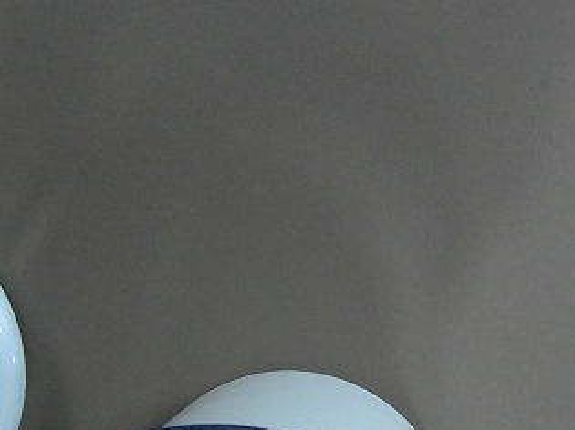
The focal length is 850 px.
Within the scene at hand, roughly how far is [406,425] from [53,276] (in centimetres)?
11.7

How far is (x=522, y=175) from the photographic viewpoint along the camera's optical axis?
0.810ft

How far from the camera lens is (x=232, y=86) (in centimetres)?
26.1

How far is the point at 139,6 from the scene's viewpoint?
0.266 m

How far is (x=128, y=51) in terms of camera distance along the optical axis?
0.266m

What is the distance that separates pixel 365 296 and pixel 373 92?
0.061 meters

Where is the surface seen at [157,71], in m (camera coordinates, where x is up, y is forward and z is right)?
(0.043, 0.265, -0.039)

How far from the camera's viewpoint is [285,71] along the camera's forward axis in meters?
0.258

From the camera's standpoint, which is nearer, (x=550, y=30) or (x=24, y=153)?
(x=550, y=30)

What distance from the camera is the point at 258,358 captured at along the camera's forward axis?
0.851ft

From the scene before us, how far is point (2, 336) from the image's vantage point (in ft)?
0.849

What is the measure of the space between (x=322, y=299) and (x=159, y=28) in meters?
0.095

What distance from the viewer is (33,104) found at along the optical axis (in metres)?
0.271

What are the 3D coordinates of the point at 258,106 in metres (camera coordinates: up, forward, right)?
(0.032, 0.260, -0.008)

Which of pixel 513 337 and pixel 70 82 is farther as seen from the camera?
pixel 70 82

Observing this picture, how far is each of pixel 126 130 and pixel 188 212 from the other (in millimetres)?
31

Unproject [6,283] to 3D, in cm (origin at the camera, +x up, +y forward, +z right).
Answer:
(-2.1, 27.3, -8.6)

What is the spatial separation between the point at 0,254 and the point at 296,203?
0.307 feet

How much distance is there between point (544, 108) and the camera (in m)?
0.246

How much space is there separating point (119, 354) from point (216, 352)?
0.030 meters
